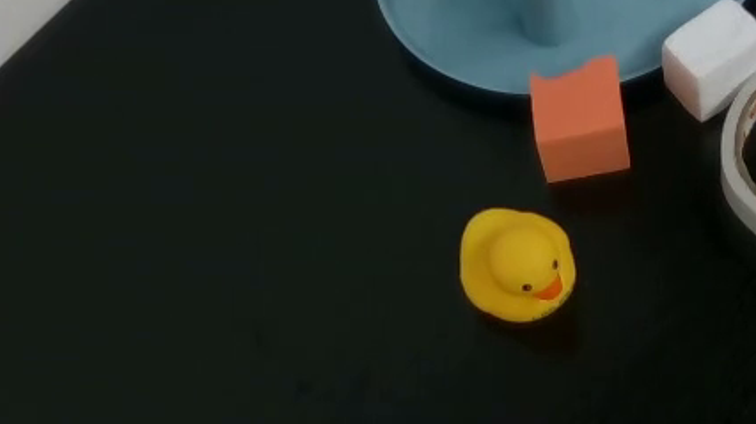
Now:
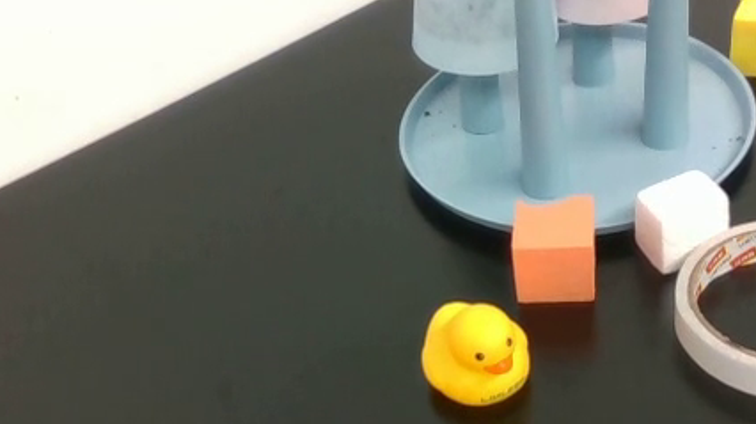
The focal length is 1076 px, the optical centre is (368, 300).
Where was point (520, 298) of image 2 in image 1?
[550, 179]
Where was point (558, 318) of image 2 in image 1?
[595, 200]
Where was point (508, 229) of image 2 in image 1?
[523, 102]
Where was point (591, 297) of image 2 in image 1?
[627, 165]
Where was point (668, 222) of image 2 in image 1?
[703, 76]
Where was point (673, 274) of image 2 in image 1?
[714, 124]
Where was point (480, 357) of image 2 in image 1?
[527, 288]
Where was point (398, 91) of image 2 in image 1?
out of view
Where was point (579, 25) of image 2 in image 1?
out of view
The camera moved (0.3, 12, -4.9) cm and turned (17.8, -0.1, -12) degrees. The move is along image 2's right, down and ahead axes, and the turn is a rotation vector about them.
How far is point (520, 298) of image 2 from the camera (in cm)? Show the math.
Same point in image 1: (550, 179)
Lens distortion: small
Corrected for the turn = (550, 179) rotated by (-17.8, 0.1, 12) degrees = (541, 556)
Parallax in y = 556 − 298 = 258 px
Pixels from centre = 556 − 300 = 256 px
Depth = (focal length × move down − pixels from centre × move ahead) / parallax = (1076 × 12 − 256 × (-4.9)) / 258 = (12912 − (-1254.4)) / 258 = 14166.4 / 258 = 54.9 cm
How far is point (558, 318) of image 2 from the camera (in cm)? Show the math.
Same point in image 1: (595, 200)
Lens distortion: small
Corrected for the turn = (595, 200) rotated by (-17.8, 0.1, 12) degrees = (584, 588)
Parallax in y = 588 − 318 = 270 px
Pixels from centre = 588 − 300 = 288 px
Depth = (focal length × move down − pixels from centre × move ahead) / parallax = (1076 × 12 − 288 × (-4.9)) / 270 = (12912 − (-1411.2)) / 270 = 14323.2 / 270 = 53.0 cm
